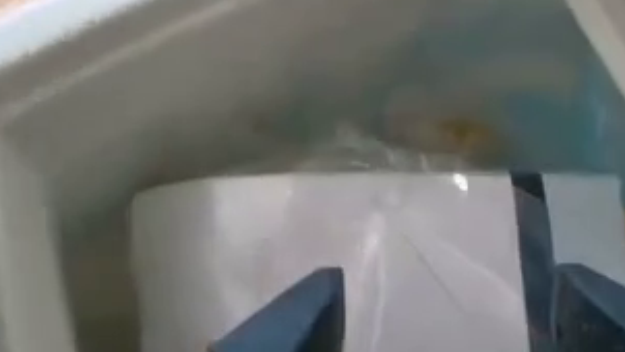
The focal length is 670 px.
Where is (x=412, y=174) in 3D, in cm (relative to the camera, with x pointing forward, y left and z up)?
(17.3, -2.6, 0.0)

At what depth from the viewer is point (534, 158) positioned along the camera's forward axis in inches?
7.41

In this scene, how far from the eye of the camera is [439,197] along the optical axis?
171mm

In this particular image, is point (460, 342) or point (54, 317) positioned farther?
point (460, 342)

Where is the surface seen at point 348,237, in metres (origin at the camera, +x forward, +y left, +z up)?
(0.166, -0.009, -0.015)

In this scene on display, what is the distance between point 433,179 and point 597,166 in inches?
2.00

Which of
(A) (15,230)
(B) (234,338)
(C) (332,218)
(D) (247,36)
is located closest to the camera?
(B) (234,338)

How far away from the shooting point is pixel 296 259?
6.40 inches

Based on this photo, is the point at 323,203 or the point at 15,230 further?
the point at 323,203

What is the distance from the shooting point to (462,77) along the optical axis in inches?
7.31

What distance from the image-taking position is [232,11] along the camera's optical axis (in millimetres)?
138

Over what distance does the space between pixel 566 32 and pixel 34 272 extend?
0.471 ft

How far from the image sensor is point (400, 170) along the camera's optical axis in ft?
0.572

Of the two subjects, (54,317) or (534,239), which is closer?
(54,317)

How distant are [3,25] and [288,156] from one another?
0.242 ft

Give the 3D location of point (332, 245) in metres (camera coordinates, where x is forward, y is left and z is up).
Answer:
(0.165, -0.005, -0.017)

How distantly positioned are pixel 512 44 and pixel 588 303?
0.370 ft

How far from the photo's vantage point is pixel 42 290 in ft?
0.399

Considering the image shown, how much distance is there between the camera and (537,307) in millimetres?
162

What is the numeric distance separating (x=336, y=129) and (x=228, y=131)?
32 millimetres

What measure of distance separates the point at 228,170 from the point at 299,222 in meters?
0.023

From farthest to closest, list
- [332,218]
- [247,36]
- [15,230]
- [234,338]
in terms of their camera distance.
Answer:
[332,218] → [247,36] → [15,230] → [234,338]

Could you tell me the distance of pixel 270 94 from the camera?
0.161 metres
